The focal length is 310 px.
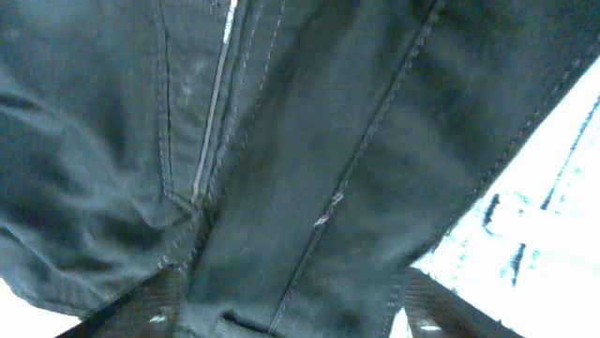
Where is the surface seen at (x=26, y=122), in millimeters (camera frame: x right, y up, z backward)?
(-111, 19, -124)

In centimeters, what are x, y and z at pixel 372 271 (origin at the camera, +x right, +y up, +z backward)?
(2.7, -3.8, -11.0)

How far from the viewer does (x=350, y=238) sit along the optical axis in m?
0.11

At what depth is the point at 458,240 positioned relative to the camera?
0.10 m

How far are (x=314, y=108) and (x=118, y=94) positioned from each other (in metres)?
0.07

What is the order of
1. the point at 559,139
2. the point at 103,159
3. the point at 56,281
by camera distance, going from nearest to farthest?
the point at 559,139 < the point at 103,159 < the point at 56,281

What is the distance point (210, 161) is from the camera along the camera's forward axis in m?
0.11

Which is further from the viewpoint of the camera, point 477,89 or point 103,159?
point 103,159

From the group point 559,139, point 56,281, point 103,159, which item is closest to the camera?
point 559,139

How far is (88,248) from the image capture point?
132 millimetres

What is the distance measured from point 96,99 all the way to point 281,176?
0.08 metres

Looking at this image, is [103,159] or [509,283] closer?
[509,283]

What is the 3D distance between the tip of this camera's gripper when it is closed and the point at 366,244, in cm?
2.9

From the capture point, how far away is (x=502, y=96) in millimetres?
90

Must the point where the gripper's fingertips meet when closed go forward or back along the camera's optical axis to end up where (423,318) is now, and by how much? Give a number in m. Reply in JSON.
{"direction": "back", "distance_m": 0.017}

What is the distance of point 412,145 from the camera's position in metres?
0.10

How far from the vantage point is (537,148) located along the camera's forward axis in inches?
3.44

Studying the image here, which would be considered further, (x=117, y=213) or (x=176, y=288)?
(x=117, y=213)

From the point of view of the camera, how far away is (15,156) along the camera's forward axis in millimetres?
128

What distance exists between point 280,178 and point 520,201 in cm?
7.5

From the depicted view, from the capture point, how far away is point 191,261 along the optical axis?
11.8cm

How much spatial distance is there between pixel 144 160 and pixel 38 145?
5.0cm

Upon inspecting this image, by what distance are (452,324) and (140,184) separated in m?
0.12

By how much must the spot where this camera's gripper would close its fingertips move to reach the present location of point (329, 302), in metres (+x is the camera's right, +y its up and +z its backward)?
(0.013, -0.016, -0.021)

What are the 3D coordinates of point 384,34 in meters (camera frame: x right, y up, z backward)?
(0.026, 0.039, -0.089)

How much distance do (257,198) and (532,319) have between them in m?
0.10

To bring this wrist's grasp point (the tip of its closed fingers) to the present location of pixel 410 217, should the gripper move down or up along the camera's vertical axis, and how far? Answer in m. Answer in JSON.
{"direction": "up", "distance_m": 0.018}
